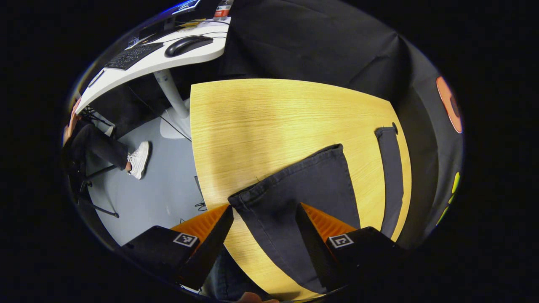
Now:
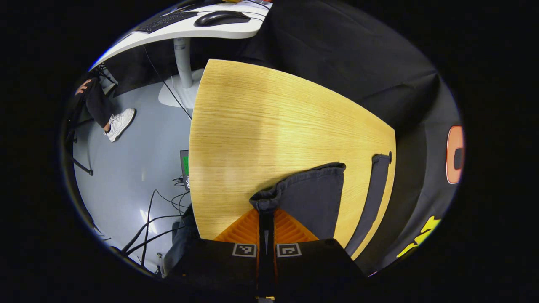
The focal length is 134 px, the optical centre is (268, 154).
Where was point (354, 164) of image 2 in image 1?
[356, 142]
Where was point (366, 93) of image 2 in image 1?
[350, 75]
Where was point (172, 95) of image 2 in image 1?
[173, 127]
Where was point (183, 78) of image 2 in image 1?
[177, 109]
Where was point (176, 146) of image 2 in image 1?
[189, 173]
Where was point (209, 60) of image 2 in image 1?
[192, 86]
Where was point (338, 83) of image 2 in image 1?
[321, 74]
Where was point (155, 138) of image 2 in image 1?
[168, 169]
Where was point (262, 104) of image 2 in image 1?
[247, 110]
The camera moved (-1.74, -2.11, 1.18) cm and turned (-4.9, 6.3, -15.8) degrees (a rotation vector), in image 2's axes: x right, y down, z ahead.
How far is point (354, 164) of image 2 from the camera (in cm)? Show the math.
Same point in image 1: (356, 142)
Lens distortion: too large to triangulate
Depth ≈ 22.0 cm
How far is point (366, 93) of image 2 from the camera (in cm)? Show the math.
Same point in image 1: (350, 75)
Lens distortion: too large to triangulate
Depth ≈ 50.9 cm
